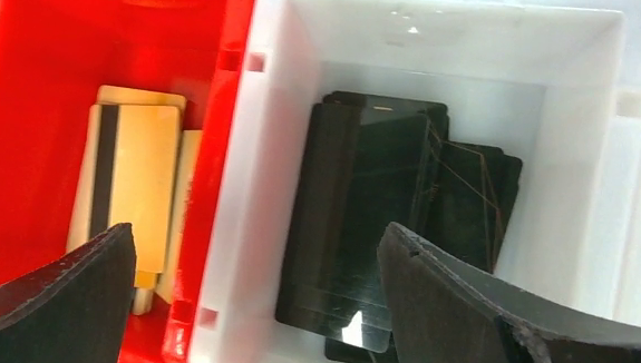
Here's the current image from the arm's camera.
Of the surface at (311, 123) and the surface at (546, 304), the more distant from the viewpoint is the surface at (311, 123).
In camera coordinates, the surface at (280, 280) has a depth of 22.6 centimeters.
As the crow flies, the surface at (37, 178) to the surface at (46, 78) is 4.9 centimeters.
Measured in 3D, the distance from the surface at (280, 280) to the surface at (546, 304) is 14.9 centimeters.
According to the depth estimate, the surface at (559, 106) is 19.6 centimeters from the camera.
